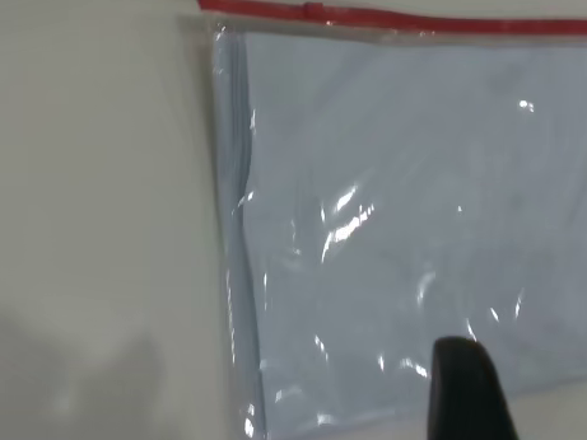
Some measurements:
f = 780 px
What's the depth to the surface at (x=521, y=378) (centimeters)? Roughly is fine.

~47 centimeters

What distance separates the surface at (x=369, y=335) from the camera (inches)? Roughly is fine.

~17 inches

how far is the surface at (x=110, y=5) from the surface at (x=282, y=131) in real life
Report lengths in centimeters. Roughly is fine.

~11 centimeters

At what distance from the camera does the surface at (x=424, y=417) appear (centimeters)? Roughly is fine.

~45 centimeters

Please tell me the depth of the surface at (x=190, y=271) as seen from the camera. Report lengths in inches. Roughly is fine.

~16 inches

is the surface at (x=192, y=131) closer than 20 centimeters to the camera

no

